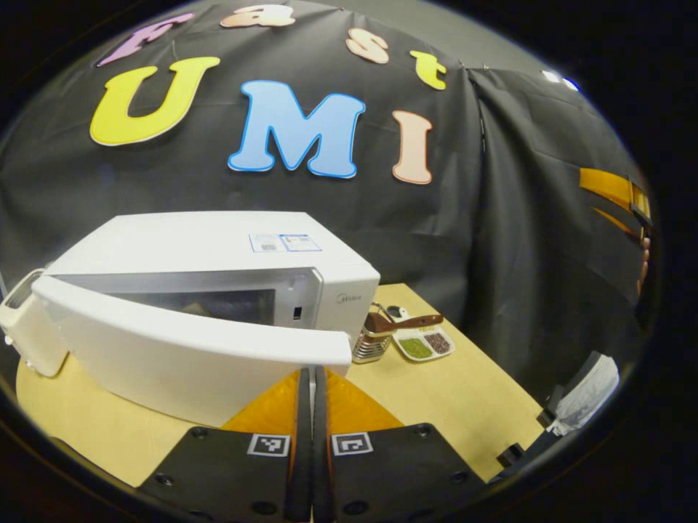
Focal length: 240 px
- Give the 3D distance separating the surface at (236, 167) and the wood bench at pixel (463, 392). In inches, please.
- roughly 32 in
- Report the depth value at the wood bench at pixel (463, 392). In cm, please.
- roughly 40 cm
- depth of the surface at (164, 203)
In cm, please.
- roughly 41 cm
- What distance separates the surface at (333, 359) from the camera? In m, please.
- roughly 0.14 m
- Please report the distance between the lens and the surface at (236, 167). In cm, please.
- roughly 48 cm
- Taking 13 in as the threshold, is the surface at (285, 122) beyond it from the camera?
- yes
